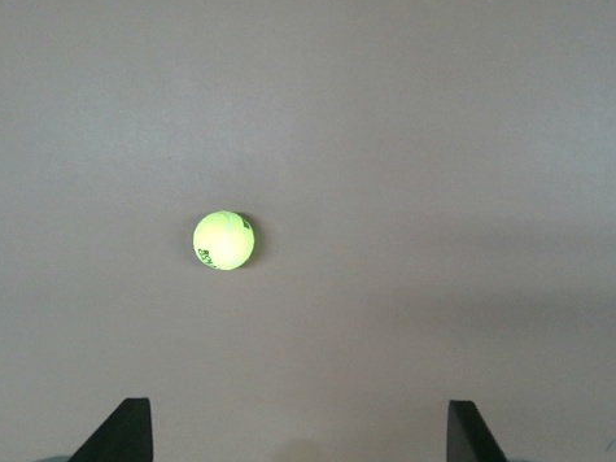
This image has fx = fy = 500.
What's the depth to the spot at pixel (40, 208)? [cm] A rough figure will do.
around 63 centimeters

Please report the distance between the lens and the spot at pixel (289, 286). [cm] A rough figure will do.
around 62 centimeters

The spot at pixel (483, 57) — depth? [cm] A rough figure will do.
around 57 centimeters

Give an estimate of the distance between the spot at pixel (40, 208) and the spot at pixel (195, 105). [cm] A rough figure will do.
around 23 centimeters

